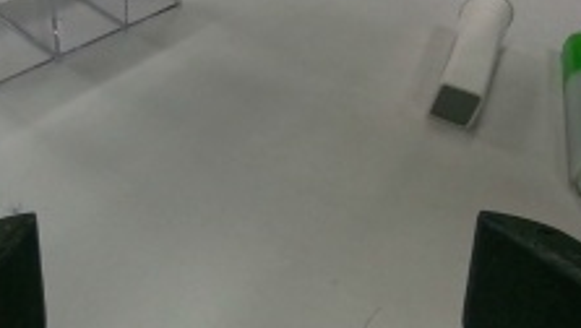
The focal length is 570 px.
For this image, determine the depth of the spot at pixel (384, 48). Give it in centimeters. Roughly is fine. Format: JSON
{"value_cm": 31}

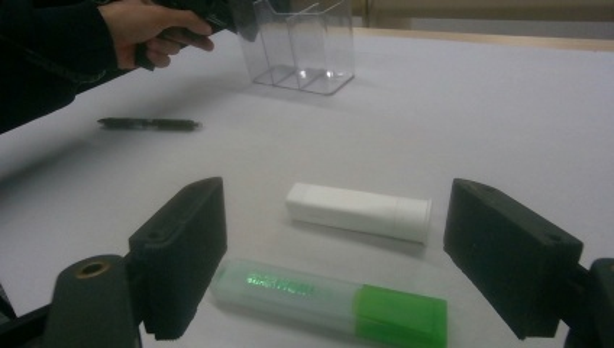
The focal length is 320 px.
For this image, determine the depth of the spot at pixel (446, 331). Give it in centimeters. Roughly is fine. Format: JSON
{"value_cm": 15}

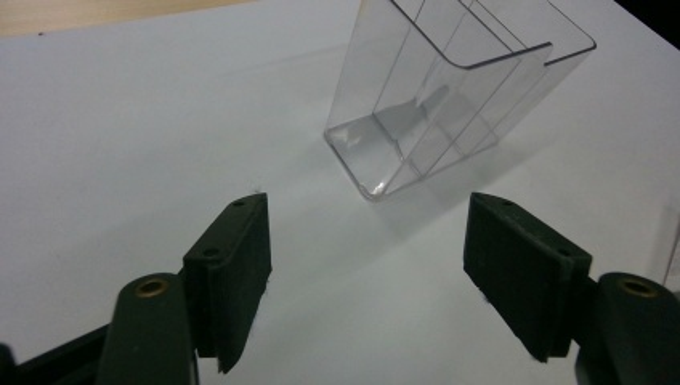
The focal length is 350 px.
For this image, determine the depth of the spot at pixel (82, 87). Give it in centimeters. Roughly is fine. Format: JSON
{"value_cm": 20}

